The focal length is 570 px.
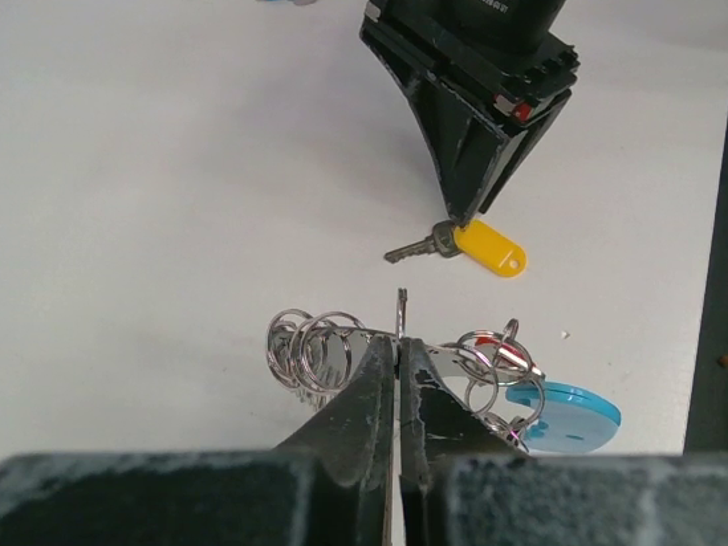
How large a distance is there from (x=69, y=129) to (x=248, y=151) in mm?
152

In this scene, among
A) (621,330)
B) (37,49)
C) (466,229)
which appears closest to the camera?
(621,330)

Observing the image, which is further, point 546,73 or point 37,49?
point 37,49

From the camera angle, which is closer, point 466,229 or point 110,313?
point 466,229

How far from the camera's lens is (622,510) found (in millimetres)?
31

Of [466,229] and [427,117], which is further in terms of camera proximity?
[466,229]

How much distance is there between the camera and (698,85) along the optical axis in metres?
0.37

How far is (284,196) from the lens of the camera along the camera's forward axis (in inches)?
15.41

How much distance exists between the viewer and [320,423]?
0.299 feet

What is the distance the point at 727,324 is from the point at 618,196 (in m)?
0.10

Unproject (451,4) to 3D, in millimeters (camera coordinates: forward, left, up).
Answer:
(263, -41, 124)

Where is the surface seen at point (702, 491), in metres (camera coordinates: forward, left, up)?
(0.031, -0.019, -0.013)

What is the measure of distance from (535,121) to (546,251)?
0.09 metres

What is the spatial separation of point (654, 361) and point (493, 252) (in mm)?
108

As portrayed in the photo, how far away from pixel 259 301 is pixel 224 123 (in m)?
0.15

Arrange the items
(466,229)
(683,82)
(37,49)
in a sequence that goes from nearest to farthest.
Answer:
(466,229), (683,82), (37,49)

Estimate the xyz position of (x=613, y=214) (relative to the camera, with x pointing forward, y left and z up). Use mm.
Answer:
(341, -153, 36)

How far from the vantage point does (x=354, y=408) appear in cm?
9.7

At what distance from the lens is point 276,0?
0.48 metres

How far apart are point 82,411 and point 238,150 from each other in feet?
0.65

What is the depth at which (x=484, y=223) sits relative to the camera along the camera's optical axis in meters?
0.35

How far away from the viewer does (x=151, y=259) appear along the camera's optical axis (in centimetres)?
39.1

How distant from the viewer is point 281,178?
39.9 centimetres
